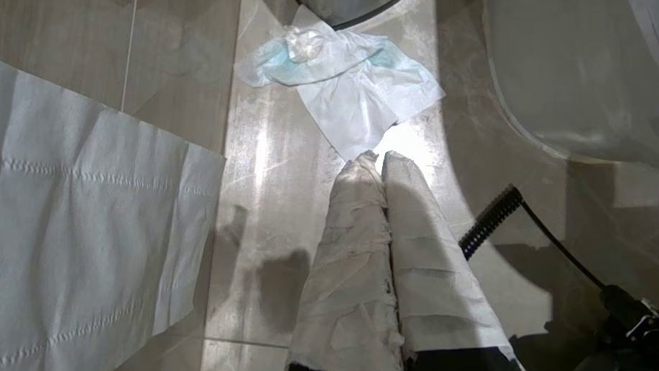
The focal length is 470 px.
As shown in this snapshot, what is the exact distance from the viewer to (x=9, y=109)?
0.402 ft

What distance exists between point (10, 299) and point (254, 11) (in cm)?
59.7

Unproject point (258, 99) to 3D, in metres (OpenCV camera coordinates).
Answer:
(-0.099, -0.119, 0.647)

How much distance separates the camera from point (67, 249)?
6.05 inches

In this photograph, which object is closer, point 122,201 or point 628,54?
point 122,201

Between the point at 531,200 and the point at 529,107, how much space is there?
0.410ft

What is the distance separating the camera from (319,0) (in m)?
0.589

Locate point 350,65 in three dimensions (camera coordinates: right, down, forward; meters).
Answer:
(0.027, -0.163, 0.634)

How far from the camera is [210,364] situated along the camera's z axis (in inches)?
24.70

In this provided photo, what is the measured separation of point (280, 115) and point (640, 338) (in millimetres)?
488

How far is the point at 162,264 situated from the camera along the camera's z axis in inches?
9.28

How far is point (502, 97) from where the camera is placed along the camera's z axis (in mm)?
641

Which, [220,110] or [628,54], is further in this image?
[220,110]

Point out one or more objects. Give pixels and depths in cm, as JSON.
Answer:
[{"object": "crumpled tissue", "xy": [341, 86], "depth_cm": 63.6}]

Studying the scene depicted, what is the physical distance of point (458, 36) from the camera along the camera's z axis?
0.652m

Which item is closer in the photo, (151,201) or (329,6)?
(151,201)

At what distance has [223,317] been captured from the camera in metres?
0.613

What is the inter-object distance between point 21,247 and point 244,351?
1.763 feet
